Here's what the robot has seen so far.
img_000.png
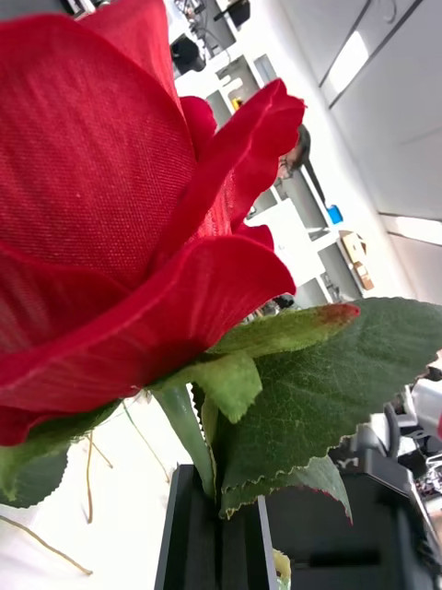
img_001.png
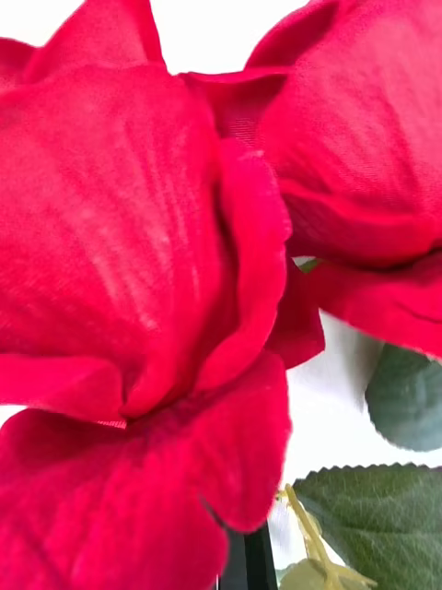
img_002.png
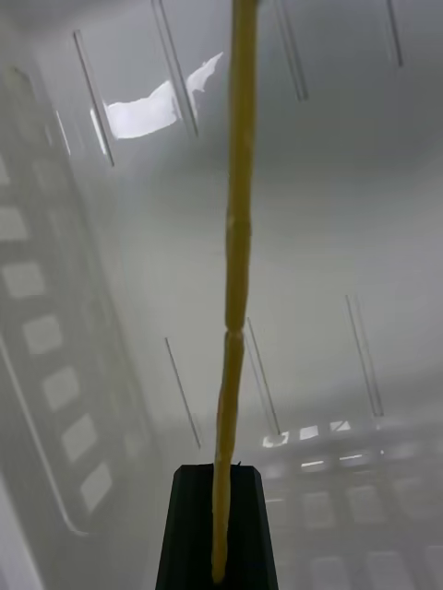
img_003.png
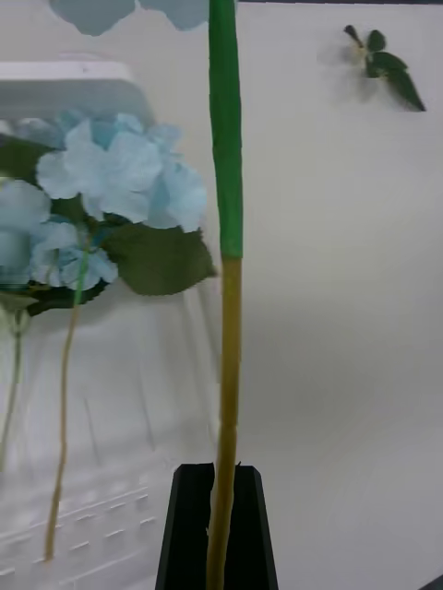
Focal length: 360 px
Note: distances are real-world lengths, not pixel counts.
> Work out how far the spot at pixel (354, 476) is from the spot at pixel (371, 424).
About 0.06 m
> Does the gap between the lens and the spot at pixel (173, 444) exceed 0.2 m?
Yep
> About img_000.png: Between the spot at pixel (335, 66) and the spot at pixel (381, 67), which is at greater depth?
The spot at pixel (335, 66)
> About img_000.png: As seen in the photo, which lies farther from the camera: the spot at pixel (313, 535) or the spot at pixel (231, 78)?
The spot at pixel (231, 78)
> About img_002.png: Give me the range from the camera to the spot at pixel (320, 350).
About 0.21 m
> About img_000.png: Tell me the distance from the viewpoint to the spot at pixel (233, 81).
About 5.22 m
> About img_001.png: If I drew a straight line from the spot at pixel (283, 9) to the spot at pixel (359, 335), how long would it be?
About 0.12 m
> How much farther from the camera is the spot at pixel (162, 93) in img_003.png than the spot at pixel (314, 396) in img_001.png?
0.28 m
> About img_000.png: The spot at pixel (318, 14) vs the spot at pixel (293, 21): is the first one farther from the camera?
Nope
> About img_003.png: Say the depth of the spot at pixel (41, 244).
About 0.28 m
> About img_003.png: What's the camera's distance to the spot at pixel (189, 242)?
About 0.34 m
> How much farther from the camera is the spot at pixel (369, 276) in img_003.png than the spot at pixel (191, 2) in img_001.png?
0.32 m
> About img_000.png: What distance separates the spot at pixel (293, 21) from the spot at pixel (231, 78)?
About 1.06 m
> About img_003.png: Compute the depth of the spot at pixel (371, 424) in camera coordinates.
About 0.42 m
